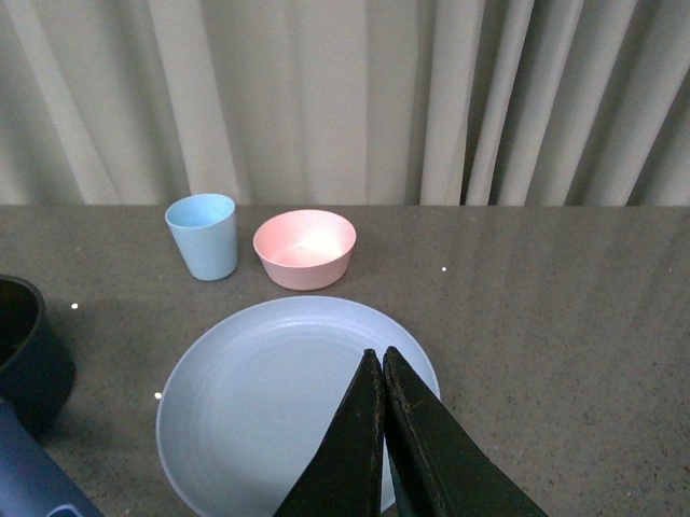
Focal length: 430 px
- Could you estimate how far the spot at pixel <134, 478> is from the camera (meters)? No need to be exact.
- It's roughly 0.32 m from the lens.
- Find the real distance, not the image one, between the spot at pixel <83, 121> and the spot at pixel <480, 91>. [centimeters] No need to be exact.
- Around 53 cm.
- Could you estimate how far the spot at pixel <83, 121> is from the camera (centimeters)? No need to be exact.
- 57 cm, roughly.
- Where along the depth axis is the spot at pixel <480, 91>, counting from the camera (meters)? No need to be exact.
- Somewhere near 0.56 m.
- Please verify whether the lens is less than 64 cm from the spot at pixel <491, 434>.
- yes
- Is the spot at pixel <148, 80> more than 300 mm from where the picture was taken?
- yes
